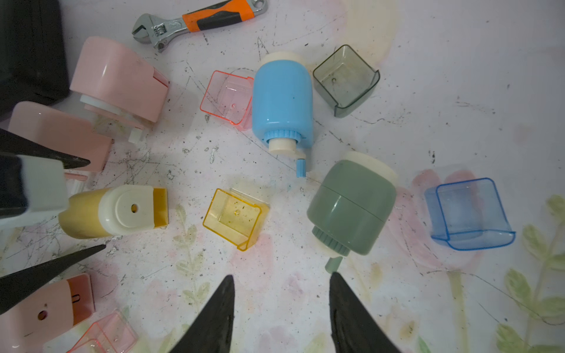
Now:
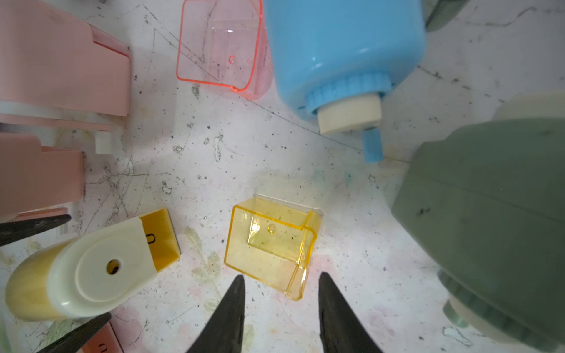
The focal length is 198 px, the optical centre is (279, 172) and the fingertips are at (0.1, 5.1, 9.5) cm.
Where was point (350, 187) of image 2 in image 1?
[289, 192]
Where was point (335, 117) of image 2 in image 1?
[274, 145]
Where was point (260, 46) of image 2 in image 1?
[251, 102]
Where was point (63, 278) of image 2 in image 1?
[110, 204]
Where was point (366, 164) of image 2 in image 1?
[299, 180]
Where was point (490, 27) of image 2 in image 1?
[365, 122]
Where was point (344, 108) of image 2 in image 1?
[279, 142]
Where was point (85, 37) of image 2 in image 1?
[149, 73]
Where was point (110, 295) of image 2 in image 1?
[130, 224]
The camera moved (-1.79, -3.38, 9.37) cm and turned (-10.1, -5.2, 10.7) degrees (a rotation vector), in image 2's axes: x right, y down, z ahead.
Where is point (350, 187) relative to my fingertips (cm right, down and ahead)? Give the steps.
In image 1: (289, 192)
Lens distortion: small
Corrected for the turn = (289, 192) rotated by (10.1, 5.2, -10.7) degrees = (307, 153)
Shift in x = 307 - 350 = -43 px
Pixels from centre = 307 - 279 = 28 px
Depth = (focal length × move right - pixels from centre × move ahead) / shift = (198 × (-1.79) - 28 × 9.37) / (-43) = (-354.42 - 262.36) / (-43) = -616.78 / (-43) = 14.3 cm
Right of the camera = (x - centre x) × depth / focal length = (350 - 279) × 14.3 / 198 = 5.1 cm
Down from the camera = (y - centre y) × depth / focal length = (187 - 172) × 14.3 / 198 = 1.1 cm
From the fingertips = (right, down, depth) - fingertips = (5.1, 1.1, 14.3) - (0.1, 5.1, 9.5) = (5.0, -4.0, 4.8) cm
If I closed now, would that point be between the fingertips? no
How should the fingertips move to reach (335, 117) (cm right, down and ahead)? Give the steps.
In image 1: (274, 145)
Lens distortion: small
Corrected for the turn = (274, 145) rotated by (10.1, 5.2, -10.7) degrees = (284, 108)
Shift in x = 284 - 335 = -51 px
Pixels from centre = 284 - 279 = 5 px
Depth = (focal length × move right - pixels from centre × move ahead) / shift = (198 × (-1.79) - 5 × 9.37) / (-51) = (-354.42 - 46.85) / (-51) = -401.27 / (-51) = 7.9 cm
Right of the camera = (x - centre x) × depth / focal length = (335 - 279) × 7.9 / 198 = 2.2 cm
Down from the camera = (y - centre y) × depth / focal length = (117 - 172) × 7.9 / 198 = -2.2 cm
From the fingertips = (right, down, depth) - fingertips = (2.2, -2.2, 7.9) - (0.1, 5.1, 9.5) = (2.1, -7.3, -1.6) cm
If I closed now, would that point be between the fingertips? no
